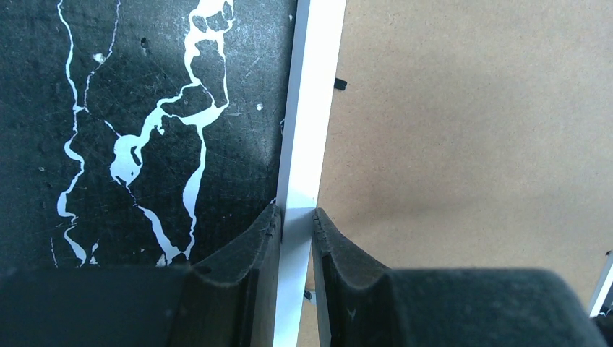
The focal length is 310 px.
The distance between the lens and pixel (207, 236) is 14.6 centimetres.
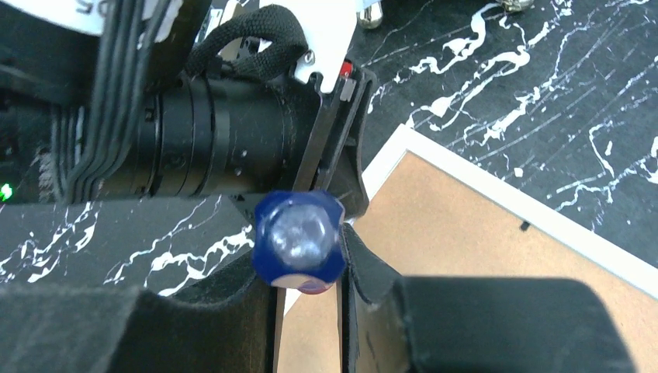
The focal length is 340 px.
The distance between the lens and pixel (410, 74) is 29.4 centimetres.
